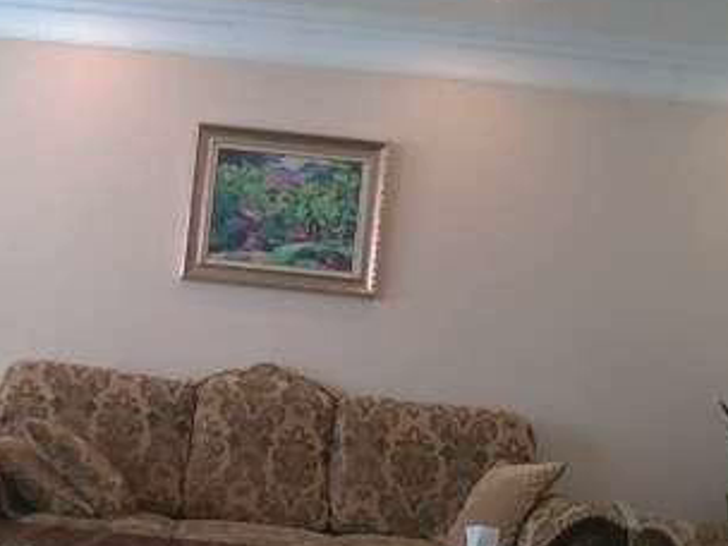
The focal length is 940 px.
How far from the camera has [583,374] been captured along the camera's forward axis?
391.2 cm

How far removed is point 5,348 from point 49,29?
1.318 m

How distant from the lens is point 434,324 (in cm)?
386.1

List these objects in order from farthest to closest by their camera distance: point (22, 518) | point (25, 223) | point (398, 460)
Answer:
point (25, 223)
point (398, 460)
point (22, 518)

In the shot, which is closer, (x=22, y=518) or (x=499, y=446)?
(x=22, y=518)

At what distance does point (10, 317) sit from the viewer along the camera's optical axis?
11.875 ft

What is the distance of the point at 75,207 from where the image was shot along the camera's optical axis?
3714 millimetres

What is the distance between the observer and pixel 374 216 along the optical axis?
12.682 ft

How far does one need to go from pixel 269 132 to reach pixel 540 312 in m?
1.307

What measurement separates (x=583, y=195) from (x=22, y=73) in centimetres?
233.5

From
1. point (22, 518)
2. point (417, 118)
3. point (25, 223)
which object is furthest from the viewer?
point (417, 118)

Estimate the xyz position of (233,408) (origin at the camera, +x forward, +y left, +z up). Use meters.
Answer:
(3.431, 0.484, -0.502)

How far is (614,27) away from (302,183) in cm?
136.6

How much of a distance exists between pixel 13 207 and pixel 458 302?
184.3cm

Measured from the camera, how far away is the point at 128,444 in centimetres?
330.1

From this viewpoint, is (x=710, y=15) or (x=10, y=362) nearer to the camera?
(x=10, y=362)

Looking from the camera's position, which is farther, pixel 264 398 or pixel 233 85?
pixel 233 85

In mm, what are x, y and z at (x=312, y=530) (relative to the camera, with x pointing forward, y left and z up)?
(3333, 184, -928)

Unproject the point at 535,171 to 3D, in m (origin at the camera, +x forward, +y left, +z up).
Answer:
(4.004, -0.677, 0.404)

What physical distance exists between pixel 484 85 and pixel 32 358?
2.150 metres

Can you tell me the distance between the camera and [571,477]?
3826 millimetres

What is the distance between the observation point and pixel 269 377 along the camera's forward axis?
11.640ft

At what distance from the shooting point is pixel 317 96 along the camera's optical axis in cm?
391.7
